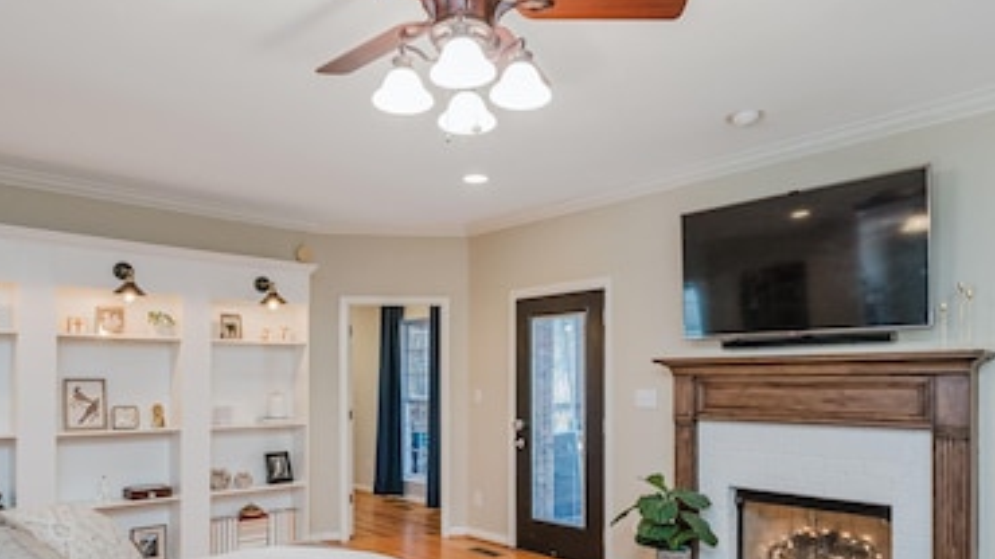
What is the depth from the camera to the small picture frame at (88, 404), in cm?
474.6
